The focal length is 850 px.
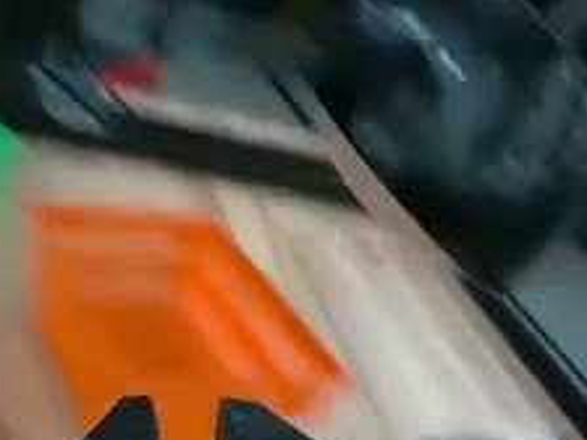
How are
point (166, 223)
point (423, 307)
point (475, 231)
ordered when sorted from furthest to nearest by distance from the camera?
point (423, 307)
point (166, 223)
point (475, 231)

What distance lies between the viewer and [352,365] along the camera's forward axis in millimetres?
514

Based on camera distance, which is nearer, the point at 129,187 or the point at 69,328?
the point at 69,328

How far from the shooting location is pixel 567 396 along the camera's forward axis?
56.3 cm

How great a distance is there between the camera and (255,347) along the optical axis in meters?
0.432

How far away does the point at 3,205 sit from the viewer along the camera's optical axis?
1.754ft

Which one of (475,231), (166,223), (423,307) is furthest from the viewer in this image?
(423,307)

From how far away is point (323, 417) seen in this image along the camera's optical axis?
45.3 cm

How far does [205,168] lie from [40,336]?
307mm

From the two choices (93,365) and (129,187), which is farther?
(129,187)

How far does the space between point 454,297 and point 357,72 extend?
1.159 ft

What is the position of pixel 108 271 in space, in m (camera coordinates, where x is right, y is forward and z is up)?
(-0.102, 0.459, -0.028)

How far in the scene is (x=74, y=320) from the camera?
0.379 metres

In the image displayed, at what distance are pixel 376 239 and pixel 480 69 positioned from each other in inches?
15.09

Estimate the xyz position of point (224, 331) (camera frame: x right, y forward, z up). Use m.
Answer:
(-0.038, 0.454, -0.059)

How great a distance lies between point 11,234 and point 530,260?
306 millimetres

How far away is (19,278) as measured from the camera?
0.463 meters

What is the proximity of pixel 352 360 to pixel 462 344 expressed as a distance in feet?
0.346

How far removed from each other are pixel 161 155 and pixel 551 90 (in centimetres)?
41.0

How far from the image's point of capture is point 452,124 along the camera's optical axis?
0.333 meters

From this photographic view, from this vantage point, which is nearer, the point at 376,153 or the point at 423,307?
the point at 376,153

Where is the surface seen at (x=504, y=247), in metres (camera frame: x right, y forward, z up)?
(0.074, 0.330, -0.011)

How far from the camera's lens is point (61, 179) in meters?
0.604
